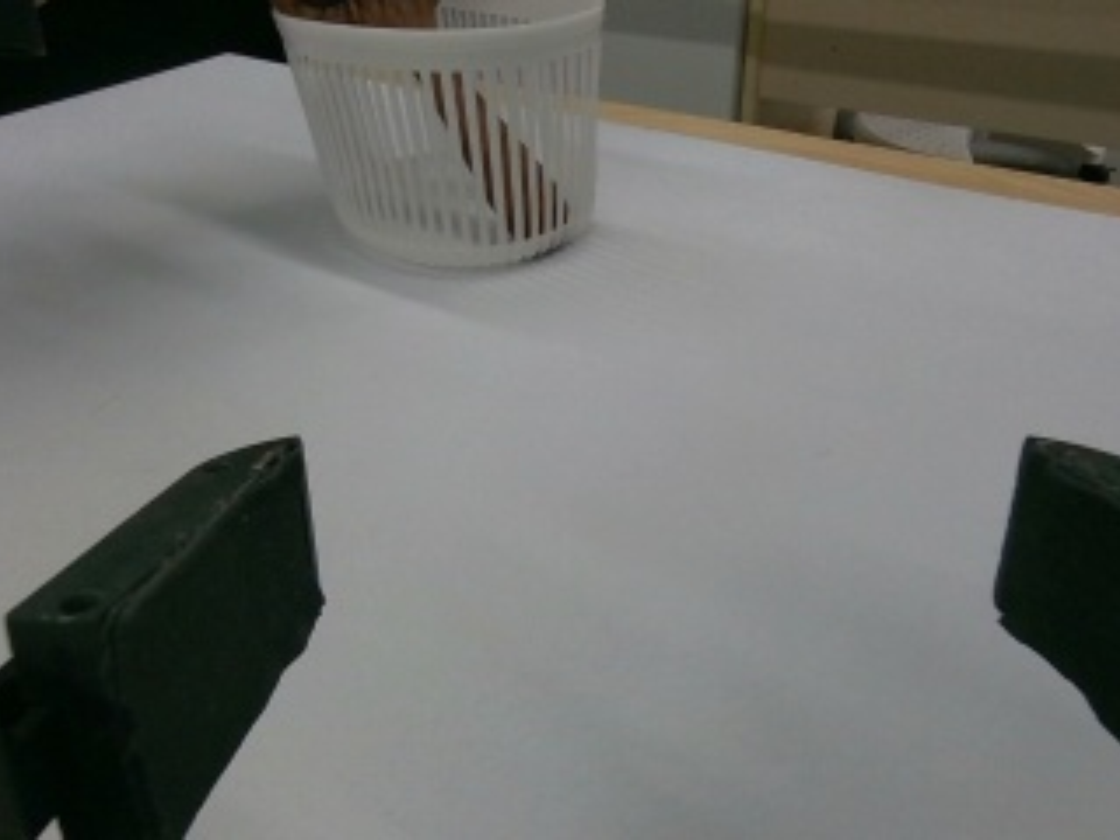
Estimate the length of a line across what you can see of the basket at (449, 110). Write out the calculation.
Physical size ≈ 11.8 cm
Edge pixels: (313, 133), (596, 133)
Size in pixels = 596 − 313 = 283 px
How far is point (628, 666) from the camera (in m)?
0.177
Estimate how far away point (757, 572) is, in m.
0.197
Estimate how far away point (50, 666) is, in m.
0.057
